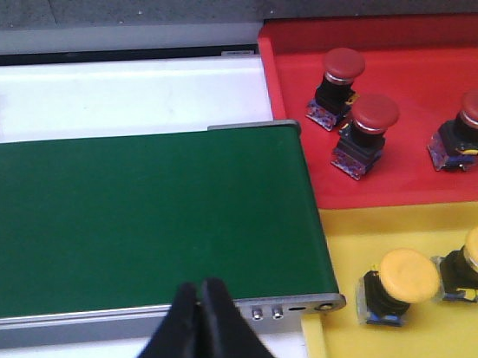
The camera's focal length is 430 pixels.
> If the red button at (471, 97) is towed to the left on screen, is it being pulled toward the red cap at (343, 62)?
yes
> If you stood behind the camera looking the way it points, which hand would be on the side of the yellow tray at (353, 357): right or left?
right
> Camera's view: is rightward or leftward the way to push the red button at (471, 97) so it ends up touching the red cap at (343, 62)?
leftward
